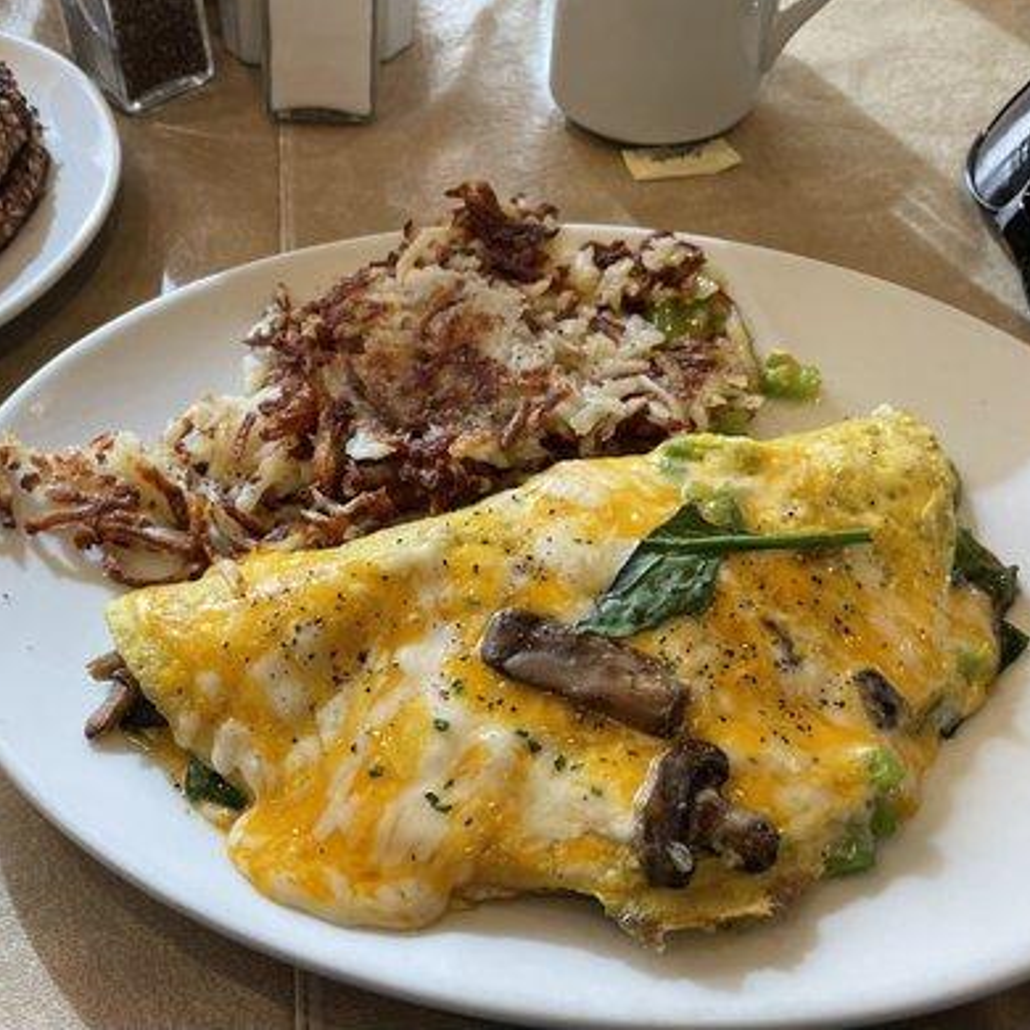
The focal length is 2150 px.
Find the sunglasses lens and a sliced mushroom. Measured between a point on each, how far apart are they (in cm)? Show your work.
Sunglasses lens: at (1026, 136), depth ≈ 64.3 cm
Sliced mushroom: at (584, 669), depth ≈ 46.8 cm
Difference across the image ≈ 20.9 cm
Depth difference = 64.3 − 46.8 = 17.5 cm
Distance = √(difference across the image² + depth difference²) = √(20.9² + 17.5²) = 27.3 cm
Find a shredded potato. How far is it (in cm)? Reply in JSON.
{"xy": [402, 397], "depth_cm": 56.8}
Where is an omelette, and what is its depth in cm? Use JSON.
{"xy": [592, 680], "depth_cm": 46.7}
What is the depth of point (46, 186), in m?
0.657
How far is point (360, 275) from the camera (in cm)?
58.9
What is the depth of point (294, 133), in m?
0.707
